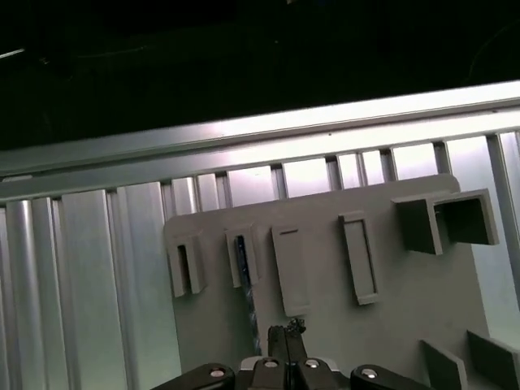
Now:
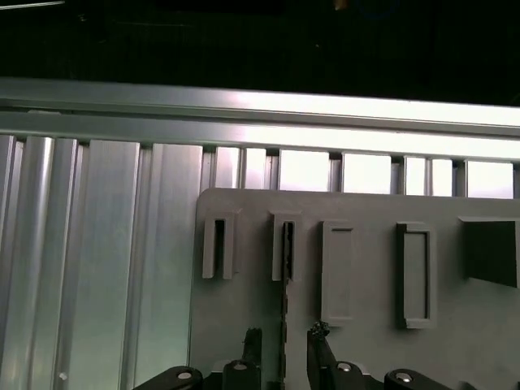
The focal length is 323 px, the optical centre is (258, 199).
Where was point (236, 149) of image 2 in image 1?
[189, 178]
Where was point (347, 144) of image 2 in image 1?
[285, 154]
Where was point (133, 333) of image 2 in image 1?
[131, 353]
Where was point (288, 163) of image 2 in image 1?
[236, 181]
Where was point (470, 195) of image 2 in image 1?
[399, 178]
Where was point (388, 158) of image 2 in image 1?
[323, 159]
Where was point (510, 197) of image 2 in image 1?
[435, 172]
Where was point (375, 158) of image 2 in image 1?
[311, 161]
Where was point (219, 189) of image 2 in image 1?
[180, 217]
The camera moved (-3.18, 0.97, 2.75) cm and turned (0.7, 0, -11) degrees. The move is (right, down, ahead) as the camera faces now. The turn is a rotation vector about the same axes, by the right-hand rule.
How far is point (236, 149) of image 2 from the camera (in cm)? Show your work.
In image 1: (189, 178)
Lens distortion: small
Corrected for the turn = (189, 178) rotated by (-0.7, 0, 11) degrees = (194, 169)
Disparity in x = 194 - 236 = -42 px
Pixels from centre = 194 - 258 = -64 px
Depth = (focal length * move right - pixels from centre * move ahead) / disparity = (323 * (-3.18) - (-64) * 2.75) / (-42) = (-1027.14 - (-176)) / (-42) = -851.14 / (-42) = 20.3 cm
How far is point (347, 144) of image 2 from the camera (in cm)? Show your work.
In image 1: (285, 154)
Lens distortion: small
Corrected for the turn = (285, 154) rotated by (-0.7, 0, 11) degrees = (293, 164)
Disparity in x = 293 - 347 = -54 px
Pixels from centre = 293 - 258 = 35 px
Depth = (focal length * move right - pixels from centre * move ahead) / disparity = (323 * (-3.18) - 35 * 2.75) / (-54) = (-1027.14 - 96.25) / (-54) = -1123.39 / (-54) = 20.8 cm
